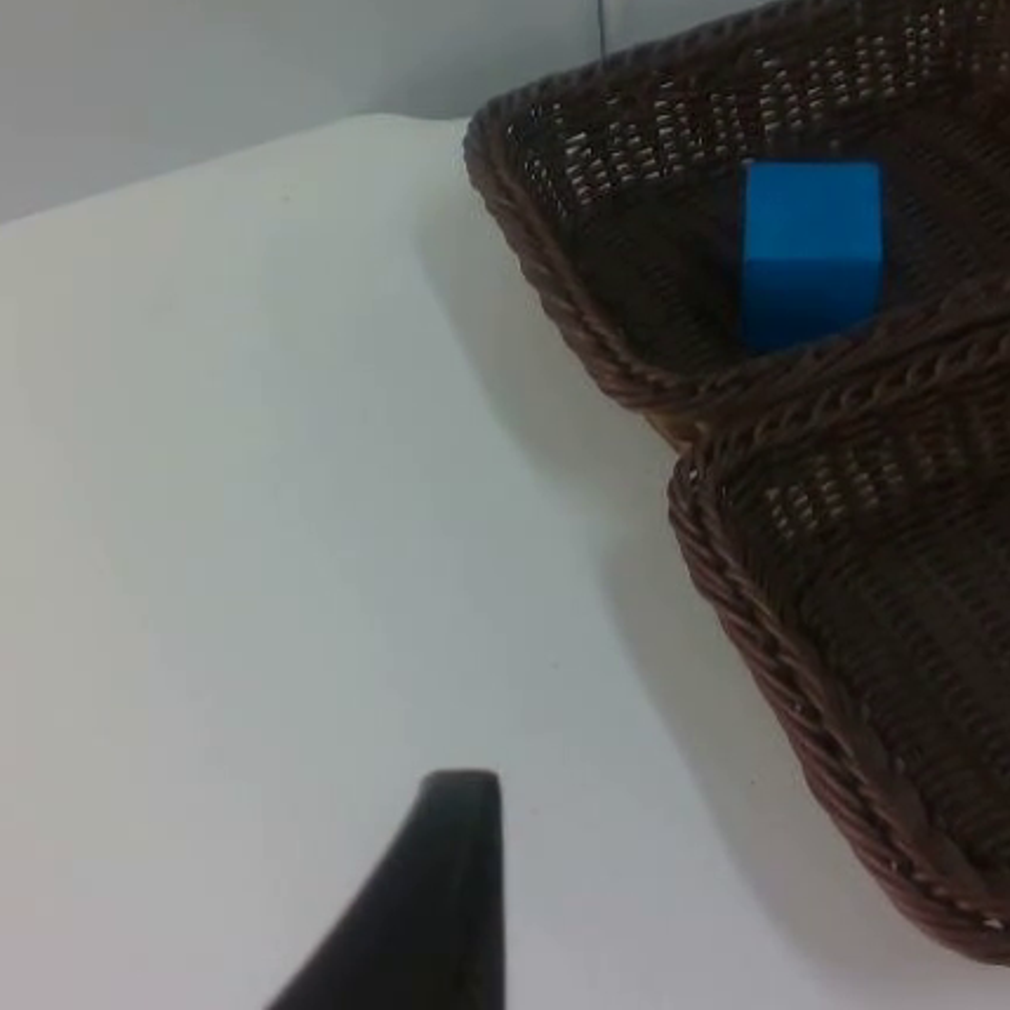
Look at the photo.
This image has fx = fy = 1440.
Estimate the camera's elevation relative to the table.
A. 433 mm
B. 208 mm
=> A
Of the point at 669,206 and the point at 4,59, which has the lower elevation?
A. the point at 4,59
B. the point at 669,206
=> B
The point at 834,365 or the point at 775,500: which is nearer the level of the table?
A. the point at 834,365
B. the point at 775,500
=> B
